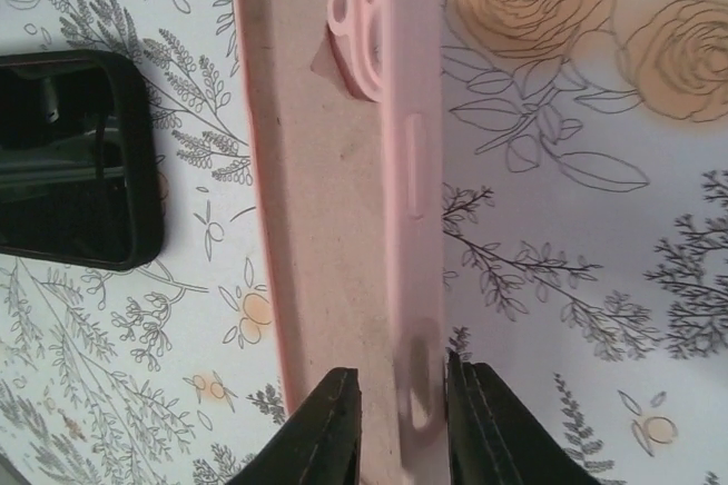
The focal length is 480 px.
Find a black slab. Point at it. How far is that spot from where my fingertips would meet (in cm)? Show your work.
Where the fingertips would meet: pixel (412, 392), depth ≈ 9.5 cm
Black slab: pixel (35, 156), depth ≈ 17.9 cm
Ahead = object depth - fingertip depth = 17.9 - 9.5 = 8.4 cm
Right of the fingertips ≈ -14.1 cm
Down from the fingertips ≈ -5.9 cm
Straight-line distance = √(ahead² + right² + down²) = √(8.4² + (-14.1)² + (-5.9)²) = 17.4 cm
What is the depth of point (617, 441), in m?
0.13
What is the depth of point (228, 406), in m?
0.18
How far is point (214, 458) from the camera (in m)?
0.19
